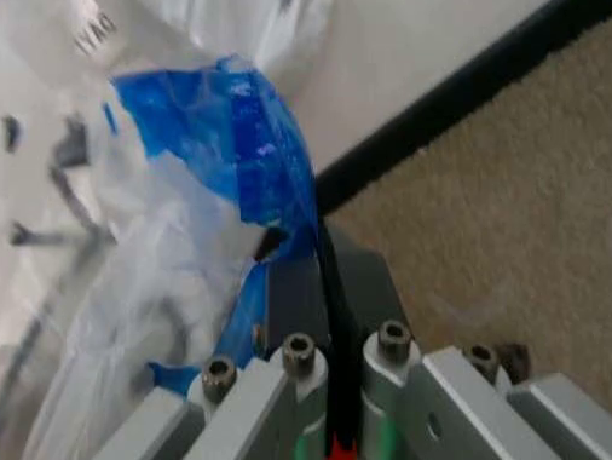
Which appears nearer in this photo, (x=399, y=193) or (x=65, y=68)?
(x=65, y=68)

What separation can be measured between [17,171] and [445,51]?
50.0cm

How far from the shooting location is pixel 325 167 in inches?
19.83

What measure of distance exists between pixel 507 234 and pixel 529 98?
0.129 meters

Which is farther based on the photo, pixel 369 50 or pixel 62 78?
pixel 369 50

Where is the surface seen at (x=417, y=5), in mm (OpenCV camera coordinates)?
(111, -169, 405)

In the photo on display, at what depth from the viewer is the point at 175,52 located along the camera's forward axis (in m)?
0.309

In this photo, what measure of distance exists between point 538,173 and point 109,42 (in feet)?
1.395

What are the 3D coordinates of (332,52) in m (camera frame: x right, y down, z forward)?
(0.026, -0.140, 0.419)

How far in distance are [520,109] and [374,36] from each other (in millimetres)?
175

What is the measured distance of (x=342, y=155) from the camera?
49.7cm

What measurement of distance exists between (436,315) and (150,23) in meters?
0.327

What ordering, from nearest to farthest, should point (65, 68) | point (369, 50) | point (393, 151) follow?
point (65, 68) → point (369, 50) → point (393, 151)

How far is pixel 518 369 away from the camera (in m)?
0.342

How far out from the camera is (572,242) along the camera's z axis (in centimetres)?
36.6

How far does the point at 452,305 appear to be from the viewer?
0.398 meters

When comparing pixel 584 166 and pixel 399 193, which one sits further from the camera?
pixel 399 193

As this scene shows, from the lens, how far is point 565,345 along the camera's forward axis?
0.335 metres

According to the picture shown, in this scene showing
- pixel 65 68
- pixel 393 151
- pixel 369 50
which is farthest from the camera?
pixel 393 151

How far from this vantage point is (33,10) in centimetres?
32.7

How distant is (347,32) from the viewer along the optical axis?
40.9cm

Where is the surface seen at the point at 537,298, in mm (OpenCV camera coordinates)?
(204, 46, 361)

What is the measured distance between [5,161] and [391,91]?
0.449 m
